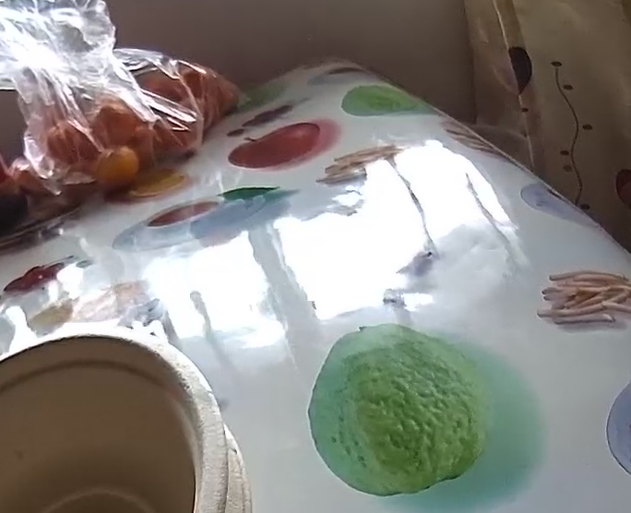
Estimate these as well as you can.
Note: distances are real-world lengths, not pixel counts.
How far would I have to move to get from the spot at pixel column 569, row 427 to the spot at pixel column 369, row 404 in a straight line? Roughly is fine.
Answer: About 81 mm.
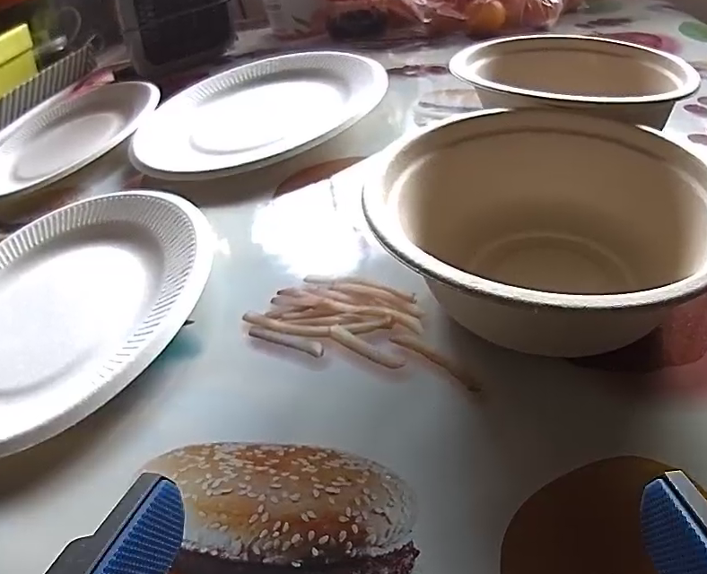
How far would I have to move to get from the spot at pixel column 196, row 65 to the spot at pixel column 378, row 192 in a straight line? Roughly is fine.
Answer: About 444 mm.
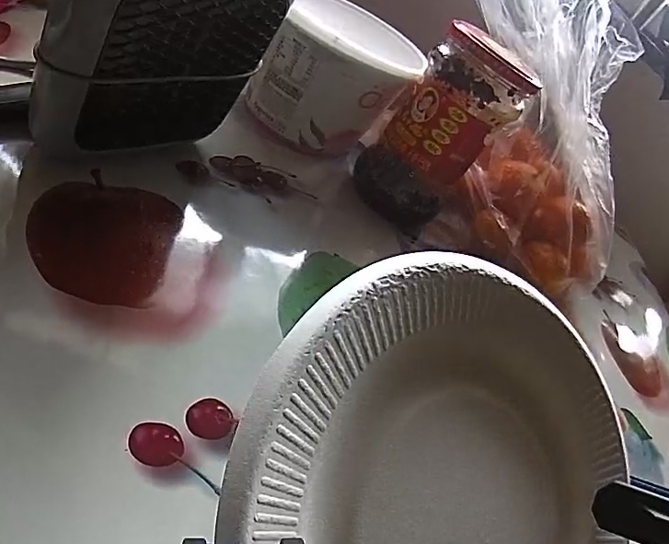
How far would I have to move to get from the spot at pixel column 242, row 165 to the spot at pixel column 334, row 90 in a straight line? Roughly is fine.
Answer: About 77 mm.
